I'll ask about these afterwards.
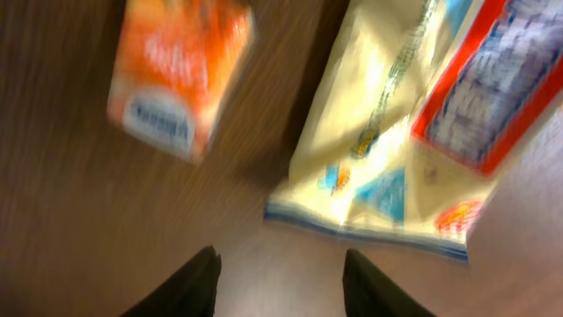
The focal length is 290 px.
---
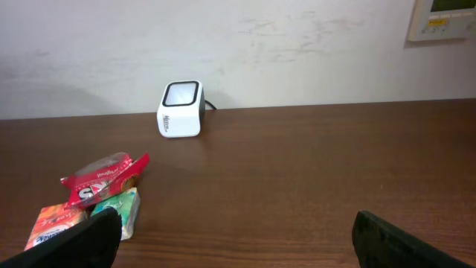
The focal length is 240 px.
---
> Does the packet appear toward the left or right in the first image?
Left.
